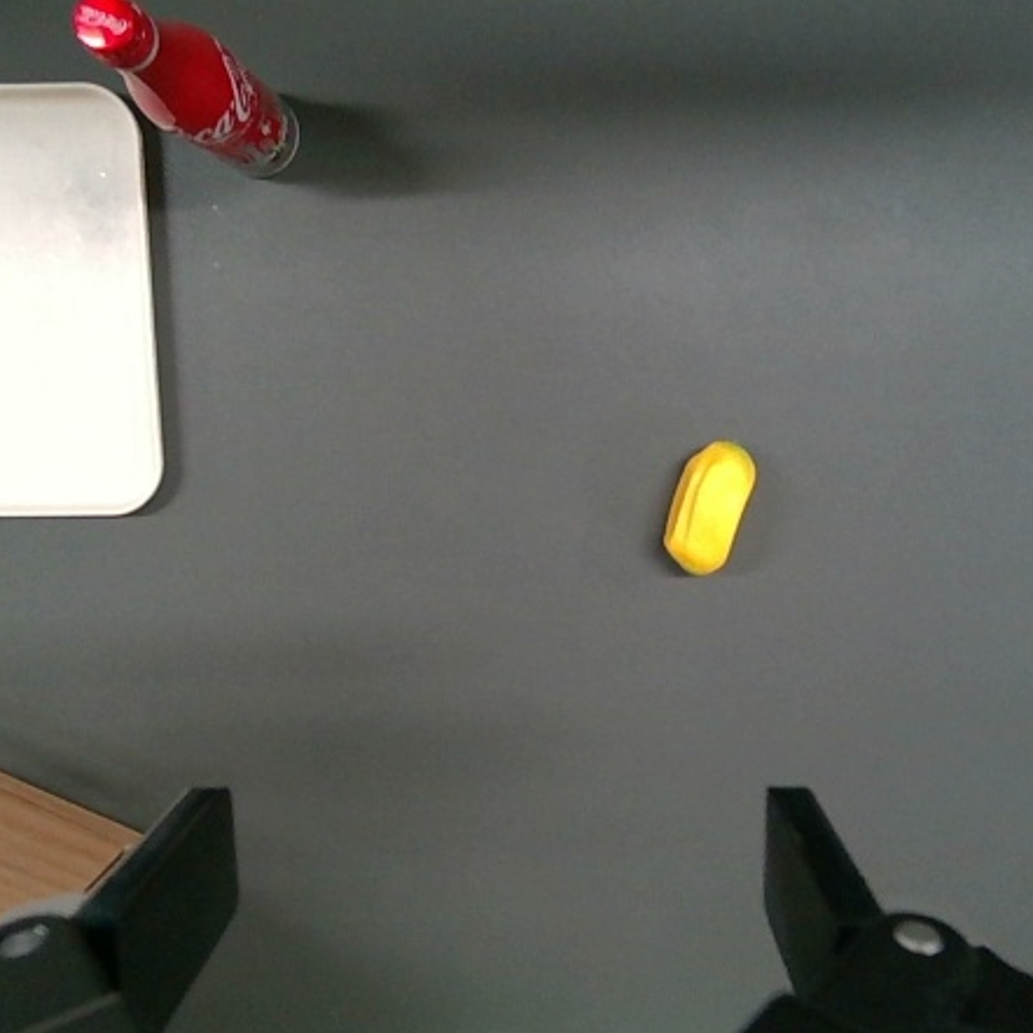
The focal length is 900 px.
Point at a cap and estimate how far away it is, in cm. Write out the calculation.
Location: (111, 26)
Edge pixels: (92, 53), (137, 8)
Size in the image = √((137 − 92)² + (53 − 8)²) = 64 px
True size ≈ 2.7 cm
Depth = focal length × true size ÷ size in the image = 900 × 2.7 ÷ 64 = 38.0 cm
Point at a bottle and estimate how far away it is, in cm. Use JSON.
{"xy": [190, 85], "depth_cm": 42.8}
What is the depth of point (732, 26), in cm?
54.6
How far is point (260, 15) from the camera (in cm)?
54.5
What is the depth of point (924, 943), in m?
0.092
